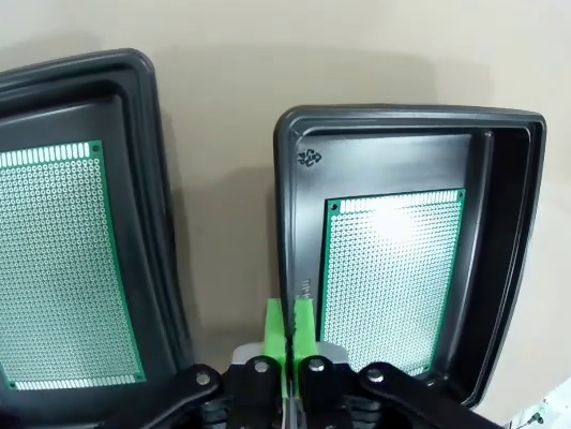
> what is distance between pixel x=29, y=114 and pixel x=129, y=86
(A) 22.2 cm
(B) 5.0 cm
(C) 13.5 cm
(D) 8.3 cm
B
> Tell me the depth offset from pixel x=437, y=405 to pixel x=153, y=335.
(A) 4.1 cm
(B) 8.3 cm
B
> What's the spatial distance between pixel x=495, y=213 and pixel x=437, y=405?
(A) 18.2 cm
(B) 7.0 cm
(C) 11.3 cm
C
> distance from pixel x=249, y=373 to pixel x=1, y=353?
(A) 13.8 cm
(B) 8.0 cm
A
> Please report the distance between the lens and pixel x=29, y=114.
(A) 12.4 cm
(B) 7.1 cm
A
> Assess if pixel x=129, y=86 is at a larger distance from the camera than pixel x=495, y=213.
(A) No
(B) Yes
A
